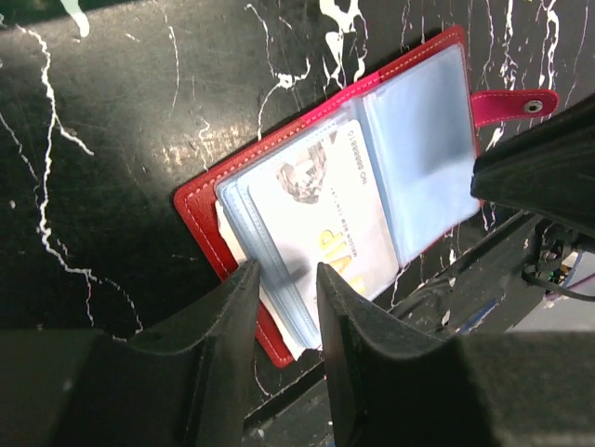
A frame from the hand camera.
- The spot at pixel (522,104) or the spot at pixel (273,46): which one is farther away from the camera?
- The spot at pixel (522,104)
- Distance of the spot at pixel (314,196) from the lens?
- Approximately 5.8 inches
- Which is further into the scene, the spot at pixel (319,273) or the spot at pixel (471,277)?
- The spot at pixel (471,277)
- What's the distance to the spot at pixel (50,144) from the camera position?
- Approximately 4.0 inches
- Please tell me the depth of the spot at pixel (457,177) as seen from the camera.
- Approximately 7.9 inches
